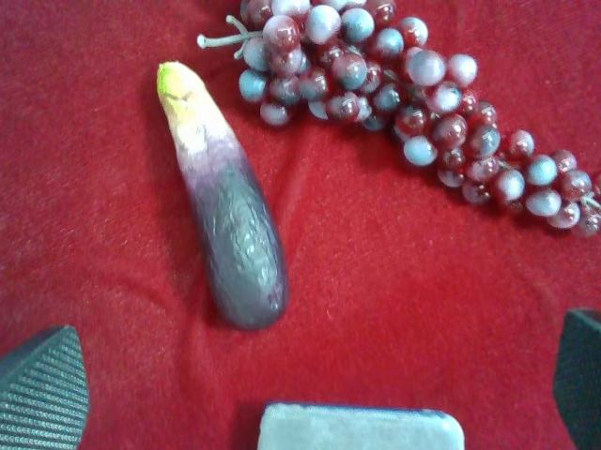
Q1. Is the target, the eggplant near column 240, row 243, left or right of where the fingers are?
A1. Horizontally, the eggplant near column 240, row 243 is offset from the gripper to the left.

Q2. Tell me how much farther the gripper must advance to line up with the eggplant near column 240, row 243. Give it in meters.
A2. For the fingertips to be even with the eggplant near column 240, row 243, the arm must advance 0.165 meters.

